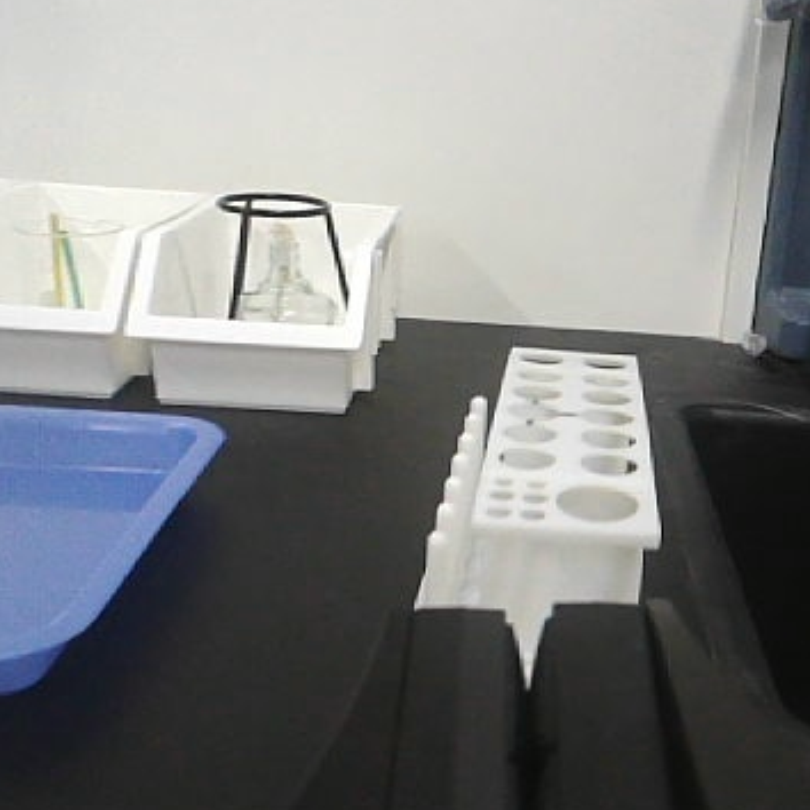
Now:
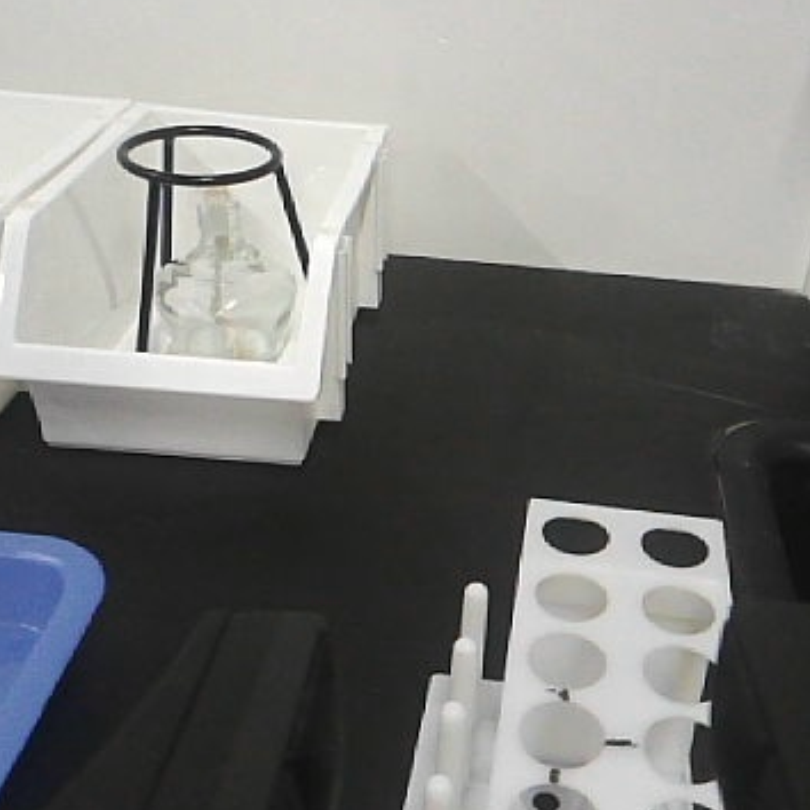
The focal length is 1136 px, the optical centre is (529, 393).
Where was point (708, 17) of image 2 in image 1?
[632, 131]
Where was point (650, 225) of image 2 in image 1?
[599, 289]
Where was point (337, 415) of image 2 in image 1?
[368, 387]
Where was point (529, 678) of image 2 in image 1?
[513, 398]
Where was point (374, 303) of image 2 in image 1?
[390, 336]
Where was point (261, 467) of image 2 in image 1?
[316, 415]
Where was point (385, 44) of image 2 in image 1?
[398, 156]
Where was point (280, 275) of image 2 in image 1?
[324, 299]
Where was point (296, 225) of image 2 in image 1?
[337, 255]
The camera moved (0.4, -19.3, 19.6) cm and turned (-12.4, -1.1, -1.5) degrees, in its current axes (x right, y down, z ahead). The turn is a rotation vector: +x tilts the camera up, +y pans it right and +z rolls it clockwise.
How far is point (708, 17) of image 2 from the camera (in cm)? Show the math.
In image 1: (632, 131)
Lens distortion: small
With the camera's turn undone = (632, 131) rotated by (12.4, 1.1, 1.5) degrees = (674, -144)
Parallax in y = -144 − 17 = -161 px
Pixels from centre = -144 − 393 = -537 px
Depth = (focal length × move down − pixels from centre × move ahead) / parallax = (1136 × (-19.3) − (-537) × 19.6) / (-161) = (-21924.8 − (-10525.2)) / (-161) = -11399.6 / (-161) = 70.8 cm
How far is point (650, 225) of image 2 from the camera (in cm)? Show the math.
In image 1: (599, 289)
Lens distortion: small
With the camera's turn undone = (599, 289) rotated by (12.4, 1.1, 1.5) degrees = (631, 34)
Parallax in y = 34 − 225 = -191 px
Pixels from centre = 34 − 393 = -359 px
Depth = (focal length × move down − pixels from centre × move ahead) / parallax = (1136 × (-19.3) − (-359) × 19.6) / (-191) = (-21924.8 − (-7036.4)) / (-191) = -14888.4 / (-191) = 77.9 cm
